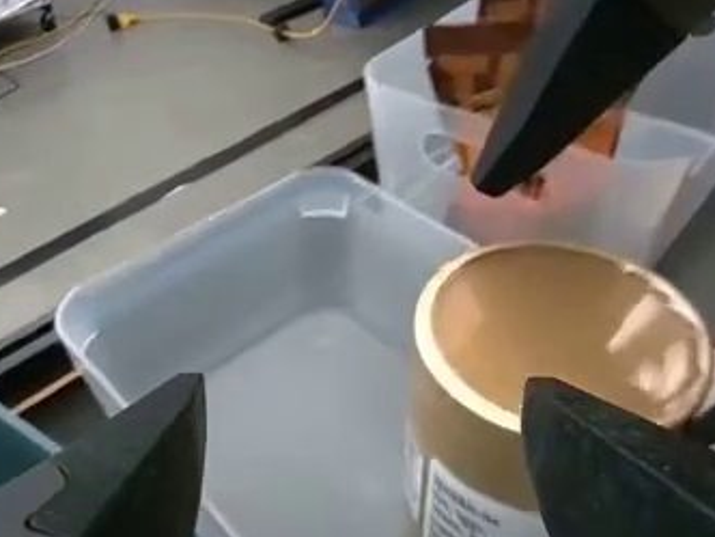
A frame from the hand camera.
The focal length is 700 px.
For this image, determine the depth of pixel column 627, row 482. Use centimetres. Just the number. 8
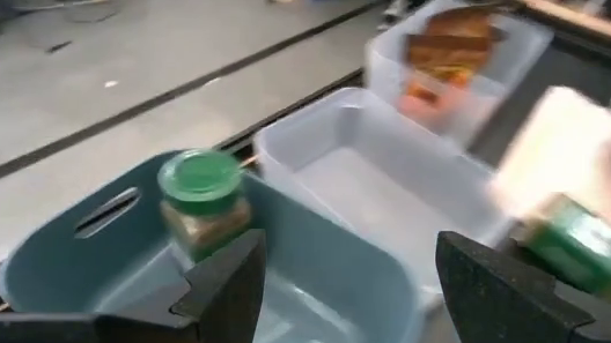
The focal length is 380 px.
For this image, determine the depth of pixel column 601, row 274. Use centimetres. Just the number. 28
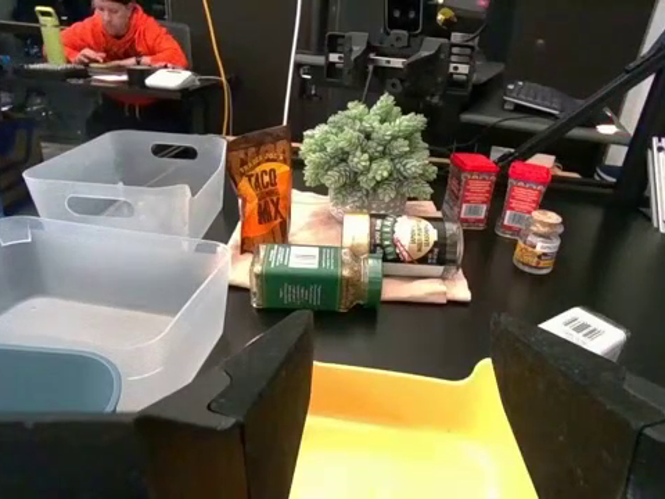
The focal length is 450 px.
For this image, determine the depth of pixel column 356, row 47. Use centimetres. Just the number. 51
